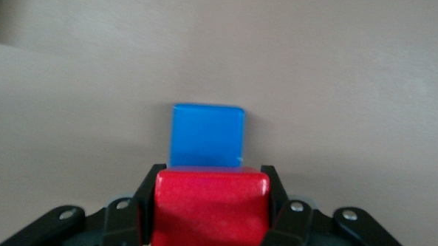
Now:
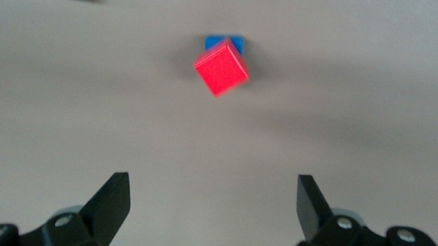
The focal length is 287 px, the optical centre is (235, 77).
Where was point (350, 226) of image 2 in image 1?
on the gripper
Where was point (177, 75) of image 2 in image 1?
[123, 175]
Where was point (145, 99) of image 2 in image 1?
hidden
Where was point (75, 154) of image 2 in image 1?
out of view
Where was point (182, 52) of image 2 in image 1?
[137, 133]
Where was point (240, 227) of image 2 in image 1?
out of view
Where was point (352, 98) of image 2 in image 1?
[435, 227]
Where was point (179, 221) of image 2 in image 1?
out of view
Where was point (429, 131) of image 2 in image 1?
out of view
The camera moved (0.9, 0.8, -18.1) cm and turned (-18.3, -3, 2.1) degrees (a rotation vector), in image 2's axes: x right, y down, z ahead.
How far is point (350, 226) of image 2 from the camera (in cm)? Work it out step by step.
Match in image 1: it moves with the camera, so can't triangulate
Estimated depth ~ 10.2 cm
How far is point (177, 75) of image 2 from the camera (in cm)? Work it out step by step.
Match in image 1: (123, 175)
Lens distortion: small
Corrected for the turn = (123, 175) rotated by (18.3, 3, -2.1) degrees = (147, 82)
Disparity in x = 147 - 177 = -30 px
Pixels from centre = 147 - 235 = -88 px
Depth = (focal length * move right - pixels from centre * move ahead) / disparity = (287 * 0.9 - (-88) * (-18.1)) / (-30) = (258.3 - 1592.8) / (-30) = -1334.5 / (-30) = 44.5 cm
